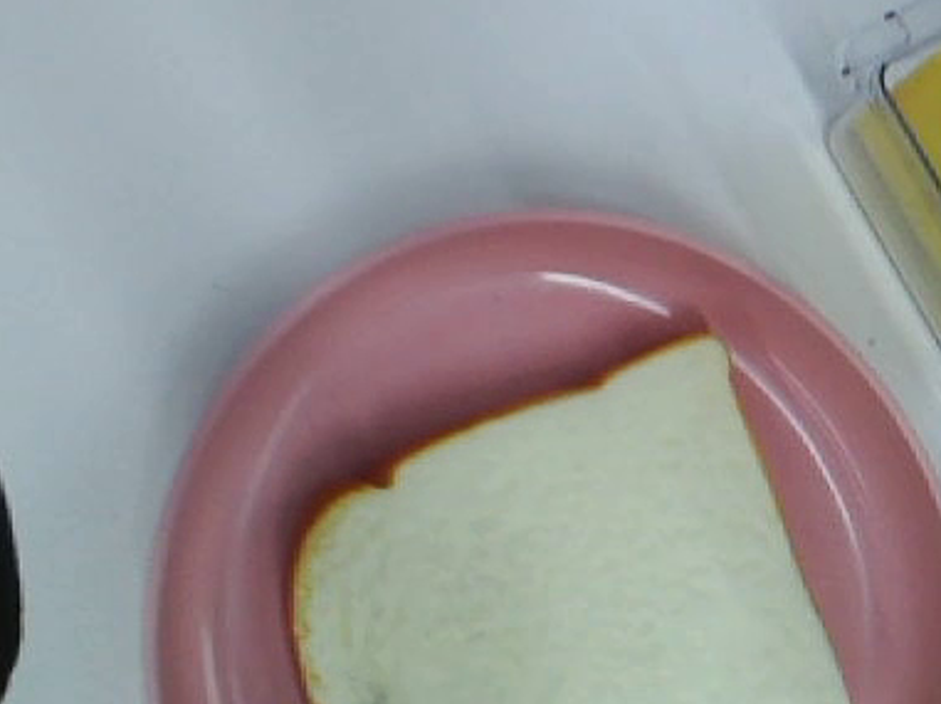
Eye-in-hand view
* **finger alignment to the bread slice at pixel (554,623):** 1.5 cm right, then 13.3 cm down
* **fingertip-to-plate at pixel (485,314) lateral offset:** 0.2 cm left
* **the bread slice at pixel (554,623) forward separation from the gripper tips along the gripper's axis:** 15.0 cm
